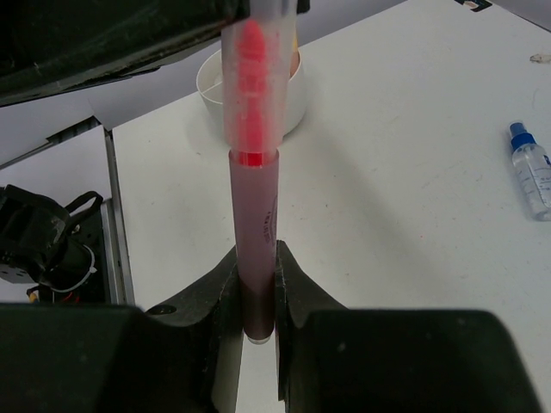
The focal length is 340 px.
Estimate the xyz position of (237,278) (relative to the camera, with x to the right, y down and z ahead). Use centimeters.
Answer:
(-1.2, 2.0, 10.3)

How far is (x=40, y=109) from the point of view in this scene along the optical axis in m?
0.584

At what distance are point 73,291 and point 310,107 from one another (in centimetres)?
42.4

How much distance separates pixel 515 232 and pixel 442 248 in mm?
77

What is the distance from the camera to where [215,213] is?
0.458 metres

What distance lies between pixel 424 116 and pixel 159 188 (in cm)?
39.9

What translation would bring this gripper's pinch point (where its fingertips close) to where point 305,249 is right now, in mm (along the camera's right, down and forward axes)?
(41, 28, 253)

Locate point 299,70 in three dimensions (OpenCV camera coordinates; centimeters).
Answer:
(3.1, -18.8, 44.9)

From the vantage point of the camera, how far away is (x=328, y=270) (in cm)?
38.1

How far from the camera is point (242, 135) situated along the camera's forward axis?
0.069 metres

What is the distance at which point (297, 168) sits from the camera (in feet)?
1.546

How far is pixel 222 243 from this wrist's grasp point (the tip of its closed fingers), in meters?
0.289

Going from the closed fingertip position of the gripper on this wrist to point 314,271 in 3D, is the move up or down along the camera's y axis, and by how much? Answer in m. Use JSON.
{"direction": "down", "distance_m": 0.052}

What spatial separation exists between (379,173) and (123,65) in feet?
1.335

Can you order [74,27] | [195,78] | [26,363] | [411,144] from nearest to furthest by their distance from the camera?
[26,363], [74,27], [411,144], [195,78]

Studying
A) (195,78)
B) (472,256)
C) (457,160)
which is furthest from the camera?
(195,78)

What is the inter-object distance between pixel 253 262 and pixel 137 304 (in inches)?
14.49

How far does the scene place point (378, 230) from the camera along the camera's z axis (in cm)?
39.5

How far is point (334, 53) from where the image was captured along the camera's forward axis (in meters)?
0.593

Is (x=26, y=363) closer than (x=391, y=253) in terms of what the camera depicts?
Yes

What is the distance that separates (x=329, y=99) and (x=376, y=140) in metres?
0.117

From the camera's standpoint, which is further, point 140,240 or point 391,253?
point 140,240

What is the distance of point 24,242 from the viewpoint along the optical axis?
332 mm

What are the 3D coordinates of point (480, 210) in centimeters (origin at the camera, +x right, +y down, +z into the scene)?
(23.4, -0.1, 38.1)

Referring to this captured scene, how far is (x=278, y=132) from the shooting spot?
0.238 ft

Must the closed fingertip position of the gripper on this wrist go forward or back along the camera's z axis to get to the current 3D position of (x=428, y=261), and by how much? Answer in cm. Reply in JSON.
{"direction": "forward", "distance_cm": 21.3}

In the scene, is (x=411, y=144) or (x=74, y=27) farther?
(x=411, y=144)
